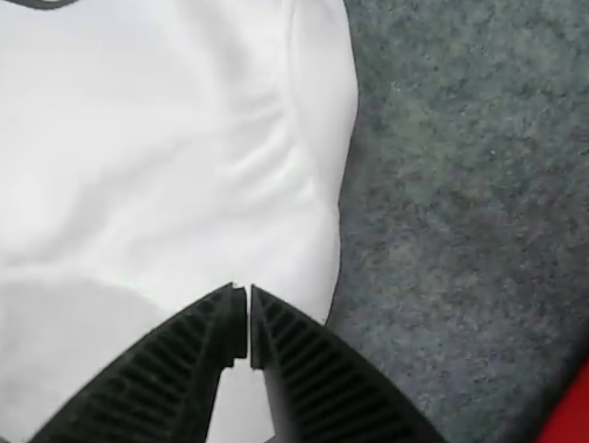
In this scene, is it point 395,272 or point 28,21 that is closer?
point 28,21

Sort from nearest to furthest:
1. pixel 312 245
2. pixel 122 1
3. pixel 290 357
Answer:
pixel 290 357
pixel 122 1
pixel 312 245

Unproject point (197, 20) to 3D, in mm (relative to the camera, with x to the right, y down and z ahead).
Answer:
(-31, -64, 170)

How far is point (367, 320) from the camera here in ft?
0.665

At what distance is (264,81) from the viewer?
0.176 meters

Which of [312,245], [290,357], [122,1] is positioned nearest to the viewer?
[290,357]

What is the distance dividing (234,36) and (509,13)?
8.8 centimetres

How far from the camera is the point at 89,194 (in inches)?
7.26

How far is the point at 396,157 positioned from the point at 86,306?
0.126m

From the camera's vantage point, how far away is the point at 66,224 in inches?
7.38

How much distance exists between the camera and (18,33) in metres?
0.168

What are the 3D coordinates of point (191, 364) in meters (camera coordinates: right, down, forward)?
(-0.020, 0.027, 0.101)

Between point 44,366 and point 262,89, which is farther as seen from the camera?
point 44,366

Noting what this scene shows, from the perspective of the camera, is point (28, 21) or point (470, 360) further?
point (470, 360)

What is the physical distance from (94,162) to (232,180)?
0.047 metres

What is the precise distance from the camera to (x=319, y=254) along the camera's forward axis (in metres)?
0.194

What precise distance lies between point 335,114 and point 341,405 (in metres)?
0.111

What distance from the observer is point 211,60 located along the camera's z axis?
0.569 feet

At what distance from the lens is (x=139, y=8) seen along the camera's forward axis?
0.168m

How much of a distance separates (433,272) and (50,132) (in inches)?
5.68

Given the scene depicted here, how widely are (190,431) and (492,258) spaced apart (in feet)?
0.461

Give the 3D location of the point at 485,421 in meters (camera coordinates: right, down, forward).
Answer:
(0.078, 0.082, 0.218)

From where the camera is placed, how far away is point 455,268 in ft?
0.650
